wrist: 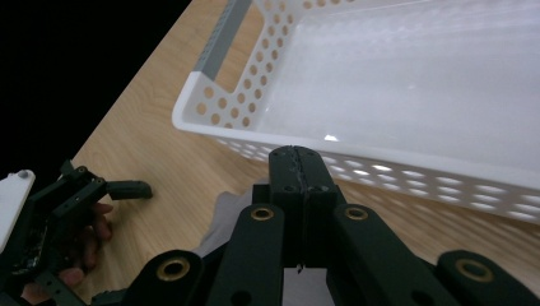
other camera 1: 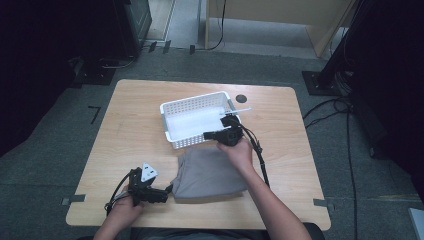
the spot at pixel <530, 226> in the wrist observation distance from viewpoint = 13.1 cm.
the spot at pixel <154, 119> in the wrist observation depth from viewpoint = 34.6 cm.
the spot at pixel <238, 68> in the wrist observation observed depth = 29.9 cm.
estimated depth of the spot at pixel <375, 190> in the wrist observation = 17.4 cm.
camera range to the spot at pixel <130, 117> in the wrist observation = 38.0 cm.
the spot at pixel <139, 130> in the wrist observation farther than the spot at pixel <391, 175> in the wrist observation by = 23.4 cm.
